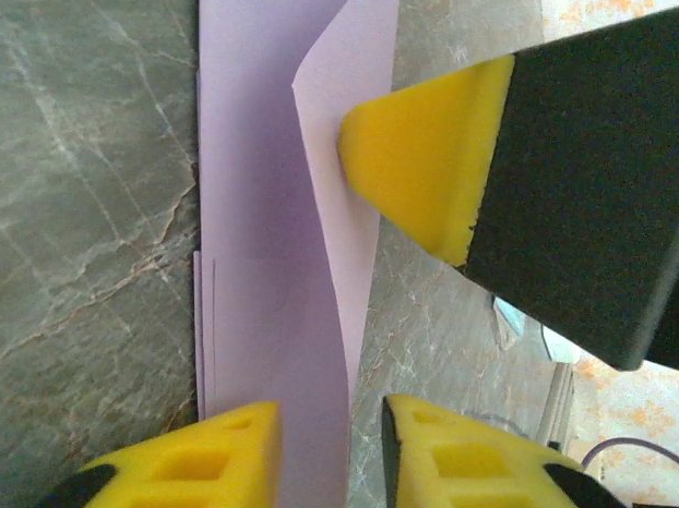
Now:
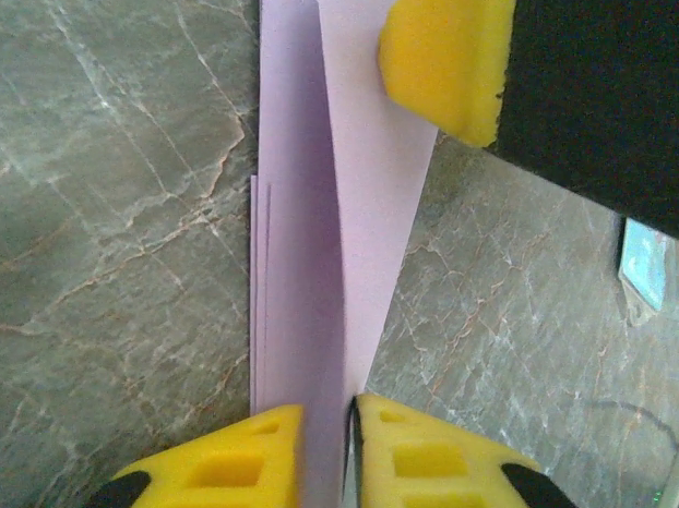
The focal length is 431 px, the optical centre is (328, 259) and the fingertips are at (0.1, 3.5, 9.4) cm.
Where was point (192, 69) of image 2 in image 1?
[150, 117]
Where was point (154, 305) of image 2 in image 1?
[102, 355]
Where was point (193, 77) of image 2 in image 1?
[150, 125]
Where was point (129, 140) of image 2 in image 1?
[85, 185]
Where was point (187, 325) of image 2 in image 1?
[134, 373]
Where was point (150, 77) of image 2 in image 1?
[108, 124]
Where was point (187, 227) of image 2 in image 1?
[138, 273]
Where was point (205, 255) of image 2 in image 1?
[155, 301]
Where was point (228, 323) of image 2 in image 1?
[174, 368]
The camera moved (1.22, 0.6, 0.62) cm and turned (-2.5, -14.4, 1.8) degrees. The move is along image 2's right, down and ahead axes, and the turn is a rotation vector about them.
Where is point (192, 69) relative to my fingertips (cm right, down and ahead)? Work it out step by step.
Same point in image 1: (150, 117)
Lens distortion: small
Without the rotation = (150, 117) rotated by (2.5, 14.4, -1.8) degrees = (261, 110)
Shift in x = 261 - 192 = 69 px
Pixels from centre = 261 - 328 = -67 px
Depth = (focal length * move right - pixels from centre * move ahead) / shift = (431 * 1.22 - (-67) * 0.62) / 69 = (525.82 - (-41.54)) / 69 = 567.36 / 69 = 8.2 cm
Right of the camera = (x - centre x) * depth / focal length = (192 - 328) * 8.2 / 431 = -2.6 cm
Down from the camera = (y - centre y) * depth / focal length = (69 - 259) * 8.2 / 431 = -3.6 cm
Offset = (right, down, depth) - fingertips = (-2.6, -3.6, 8.2) - (0.1, 3.5, 9.4) = (-2.7, -7.1, -1.2) cm
If I closed now, would that point be between the fingertips? no
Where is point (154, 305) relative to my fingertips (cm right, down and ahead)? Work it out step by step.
Same point in image 1: (102, 355)
Lens distortion: small
Without the rotation = (102, 355) rotated by (2.5, 14.4, -1.8) degrees = (230, 332)
Shift in x = 230 - 154 = 76 px
Pixels from centre = 230 - 328 = -98 px
Depth = (focal length * move right - pixels from centre * move ahead) / shift = (431 * 1.22 - (-98) * 0.62) / 76 = (525.82 - (-60.76)) / 76 = 586.58 / 76 = 7.7 cm
Right of the camera = (x - centre x) * depth / focal length = (154 - 328) * 7.7 / 431 = -3.1 cm
Down from the camera = (y - centre y) * depth / focal length = (305 - 259) * 7.7 / 431 = 0.8 cm
Offset = (right, down, depth) - fingertips = (-3.1, 0.8, 7.7) - (0.1, 3.5, 9.4) = (-3.2, -2.7, -1.7) cm
If I closed now, would that point be between the fingertips? no
